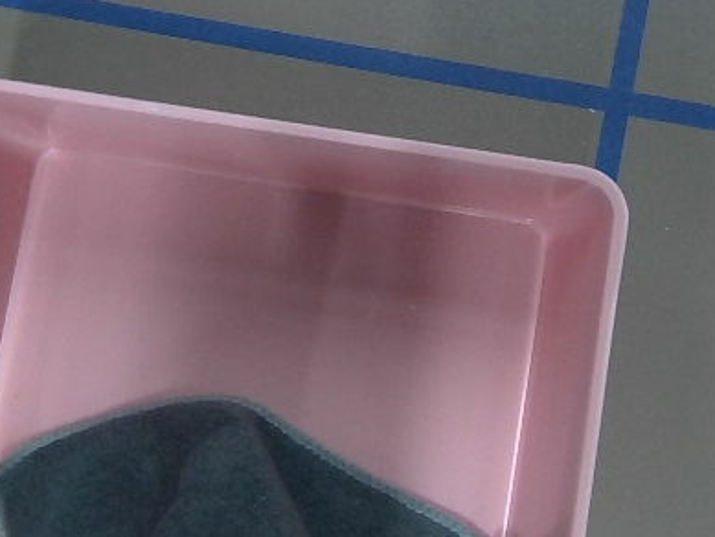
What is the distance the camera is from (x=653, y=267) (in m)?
0.35

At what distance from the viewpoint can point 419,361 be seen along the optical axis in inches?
14.10

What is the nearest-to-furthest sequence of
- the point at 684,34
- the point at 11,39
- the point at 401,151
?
the point at 401,151
the point at 684,34
the point at 11,39

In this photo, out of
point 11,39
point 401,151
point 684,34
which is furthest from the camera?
point 11,39

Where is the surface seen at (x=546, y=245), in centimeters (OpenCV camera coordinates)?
(7.8, -1.0, 35.0)

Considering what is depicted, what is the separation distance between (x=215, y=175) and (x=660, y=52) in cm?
19.7

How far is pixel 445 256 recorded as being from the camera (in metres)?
0.36

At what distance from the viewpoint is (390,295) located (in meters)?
0.36

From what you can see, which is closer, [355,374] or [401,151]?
[401,151]

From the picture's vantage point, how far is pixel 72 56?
1.236ft

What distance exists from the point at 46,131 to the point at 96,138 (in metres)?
0.02

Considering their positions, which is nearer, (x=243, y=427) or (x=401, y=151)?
(x=401, y=151)

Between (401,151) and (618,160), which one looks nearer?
(401,151)

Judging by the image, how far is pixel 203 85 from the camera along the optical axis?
0.37 meters

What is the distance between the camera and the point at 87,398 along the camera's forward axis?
37.3 cm

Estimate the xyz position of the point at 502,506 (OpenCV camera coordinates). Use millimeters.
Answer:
(60, 97, 355)

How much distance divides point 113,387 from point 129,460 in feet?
0.10

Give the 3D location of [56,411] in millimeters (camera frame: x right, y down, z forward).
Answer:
(-129, 60, 375)

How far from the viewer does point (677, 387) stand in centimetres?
34.9

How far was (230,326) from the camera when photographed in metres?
0.37

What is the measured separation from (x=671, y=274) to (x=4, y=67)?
30.4 cm

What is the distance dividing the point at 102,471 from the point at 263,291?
10.0cm

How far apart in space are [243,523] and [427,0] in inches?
8.89
